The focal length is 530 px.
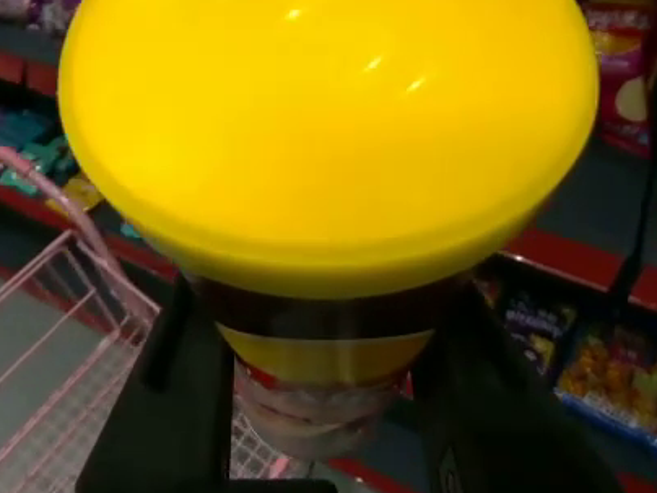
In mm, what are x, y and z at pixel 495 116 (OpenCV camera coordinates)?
(17, -13, 57)

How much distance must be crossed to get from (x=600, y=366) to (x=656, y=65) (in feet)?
1.568

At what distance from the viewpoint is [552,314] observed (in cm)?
96.6

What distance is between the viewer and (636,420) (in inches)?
33.19

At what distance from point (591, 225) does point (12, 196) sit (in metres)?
1.057

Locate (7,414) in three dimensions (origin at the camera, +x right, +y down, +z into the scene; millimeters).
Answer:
(-909, 474, 1410)

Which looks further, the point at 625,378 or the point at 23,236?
the point at 23,236

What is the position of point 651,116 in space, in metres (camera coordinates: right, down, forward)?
(0.359, -0.146, 0.636)

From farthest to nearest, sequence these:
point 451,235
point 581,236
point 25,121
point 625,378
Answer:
point 25,121 → point 625,378 → point 581,236 → point 451,235

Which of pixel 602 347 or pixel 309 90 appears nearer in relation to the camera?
pixel 309 90

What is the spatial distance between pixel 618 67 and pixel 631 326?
491 millimetres

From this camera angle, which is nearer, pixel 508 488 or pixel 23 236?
pixel 508 488

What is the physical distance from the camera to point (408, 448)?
1207 millimetres

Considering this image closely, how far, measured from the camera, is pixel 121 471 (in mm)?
64

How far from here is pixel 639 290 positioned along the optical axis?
55.0 cm

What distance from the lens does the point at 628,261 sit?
1.805 feet

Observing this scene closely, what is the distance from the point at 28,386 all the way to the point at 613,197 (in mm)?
1518

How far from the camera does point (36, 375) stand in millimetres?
1465

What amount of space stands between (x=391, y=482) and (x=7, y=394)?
1.094 meters

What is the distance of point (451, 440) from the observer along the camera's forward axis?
0.255 feet

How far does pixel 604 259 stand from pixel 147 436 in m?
0.568

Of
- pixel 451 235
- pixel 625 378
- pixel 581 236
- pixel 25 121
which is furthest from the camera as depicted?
pixel 25 121

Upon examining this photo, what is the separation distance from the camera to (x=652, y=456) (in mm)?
835
